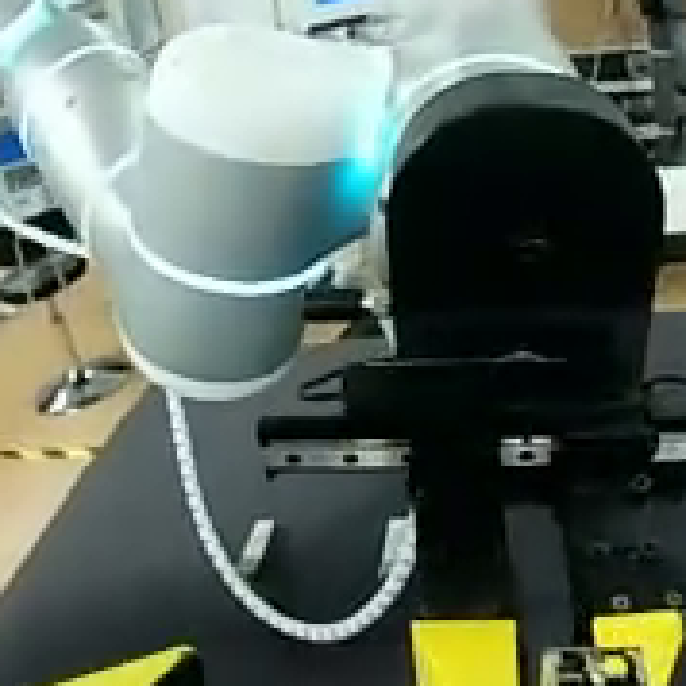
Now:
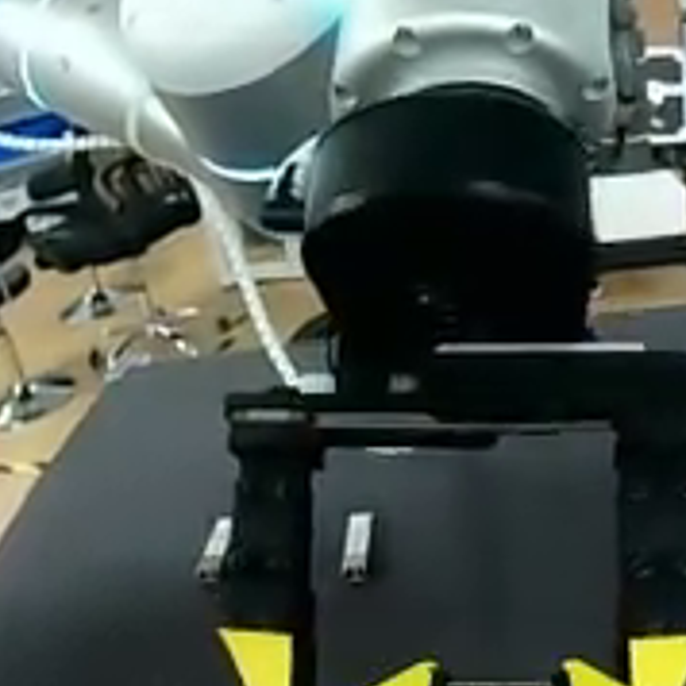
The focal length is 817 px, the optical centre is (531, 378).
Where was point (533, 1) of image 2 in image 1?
moved
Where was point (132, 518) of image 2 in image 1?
[172, 514]
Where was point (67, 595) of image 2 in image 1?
[103, 591]
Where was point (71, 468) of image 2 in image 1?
[113, 462]
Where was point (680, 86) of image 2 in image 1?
out of view
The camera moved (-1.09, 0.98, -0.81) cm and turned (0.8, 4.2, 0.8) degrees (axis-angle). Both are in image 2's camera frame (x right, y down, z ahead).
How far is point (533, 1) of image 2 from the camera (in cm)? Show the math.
Match in image 1: it moved, so can't triangulate
Depth ~ 22.8 cm
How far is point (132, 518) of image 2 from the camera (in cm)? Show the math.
Match in image 1: (172, 514)
Lens distortion: too large to triangulate
Depth ~ 51.5 cm
